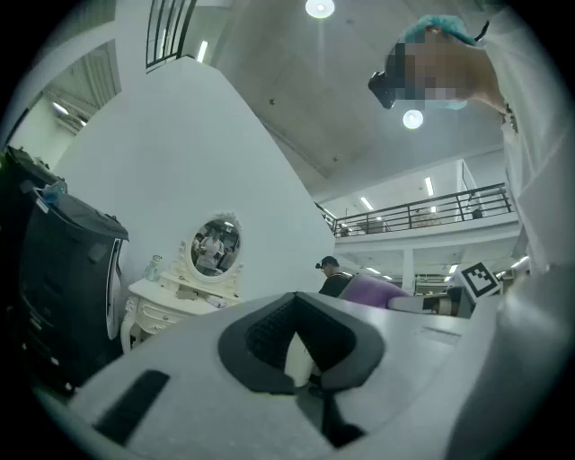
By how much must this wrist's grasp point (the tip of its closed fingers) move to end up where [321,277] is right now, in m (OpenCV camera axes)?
(0.501, 0.745, 1.982)

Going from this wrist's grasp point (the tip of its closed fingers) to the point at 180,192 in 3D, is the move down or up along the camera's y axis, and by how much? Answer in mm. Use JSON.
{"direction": "up", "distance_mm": 392}

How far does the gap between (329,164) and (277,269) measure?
5.088 meters

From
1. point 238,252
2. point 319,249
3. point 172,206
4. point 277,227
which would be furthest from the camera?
point 319,249

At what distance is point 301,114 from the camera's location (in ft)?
12.242

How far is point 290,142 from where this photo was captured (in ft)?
15.564

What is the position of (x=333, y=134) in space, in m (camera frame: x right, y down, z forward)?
(1.521, -3.234, 4.035)

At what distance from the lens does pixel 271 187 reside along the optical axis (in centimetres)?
173.3

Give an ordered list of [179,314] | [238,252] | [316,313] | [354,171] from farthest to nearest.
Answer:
[354,171] > [238,252] > [179,314] > [316,313]

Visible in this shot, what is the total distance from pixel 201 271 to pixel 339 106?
204.30 inches

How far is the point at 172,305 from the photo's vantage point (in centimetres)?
69.2

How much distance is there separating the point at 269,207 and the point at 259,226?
298 mm

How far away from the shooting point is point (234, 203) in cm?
139.9

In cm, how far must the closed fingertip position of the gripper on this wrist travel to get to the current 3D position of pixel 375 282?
18.7

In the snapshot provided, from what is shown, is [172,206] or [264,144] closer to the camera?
[172,206]

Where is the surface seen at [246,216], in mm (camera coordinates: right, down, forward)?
(-479, -121, 1470)

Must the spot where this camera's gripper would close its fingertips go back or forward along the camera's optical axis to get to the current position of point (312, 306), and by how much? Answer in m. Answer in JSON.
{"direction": "back", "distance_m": 0.027}

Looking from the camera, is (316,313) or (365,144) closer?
(316,313)

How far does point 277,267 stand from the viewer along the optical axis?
5.321 feet

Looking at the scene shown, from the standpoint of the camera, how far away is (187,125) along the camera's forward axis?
1125 millimetres

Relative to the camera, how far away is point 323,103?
10.662 ft

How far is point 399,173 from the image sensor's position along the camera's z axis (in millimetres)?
3706

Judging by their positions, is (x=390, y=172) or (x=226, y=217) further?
(x=390, y=172)

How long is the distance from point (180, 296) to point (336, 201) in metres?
5.811

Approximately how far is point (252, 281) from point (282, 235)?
2.185 ft

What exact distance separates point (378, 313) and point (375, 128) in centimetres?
537.0

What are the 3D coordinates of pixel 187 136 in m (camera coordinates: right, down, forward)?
(-1.141, -1.025, 1.131)
